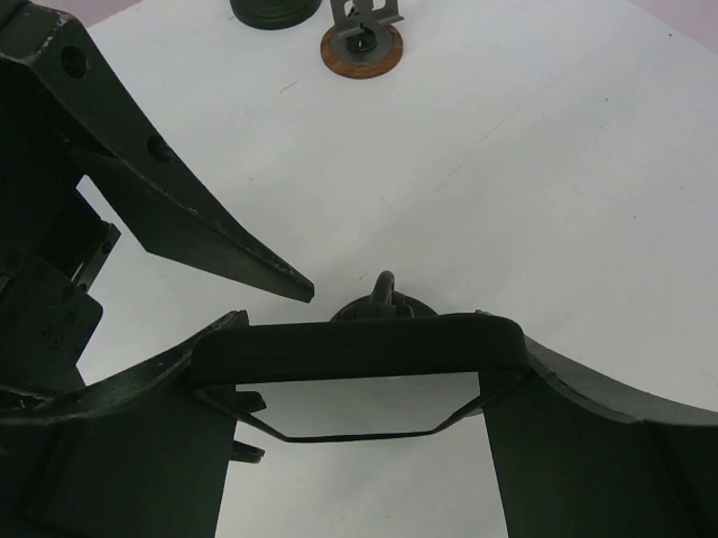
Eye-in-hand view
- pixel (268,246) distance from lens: 16 inches
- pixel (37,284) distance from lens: 6 inches
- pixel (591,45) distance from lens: 19 inches
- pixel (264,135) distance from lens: 18 inches
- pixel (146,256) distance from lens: 16 inches
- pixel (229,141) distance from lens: 18 inches
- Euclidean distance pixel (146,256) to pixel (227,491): 9 inches
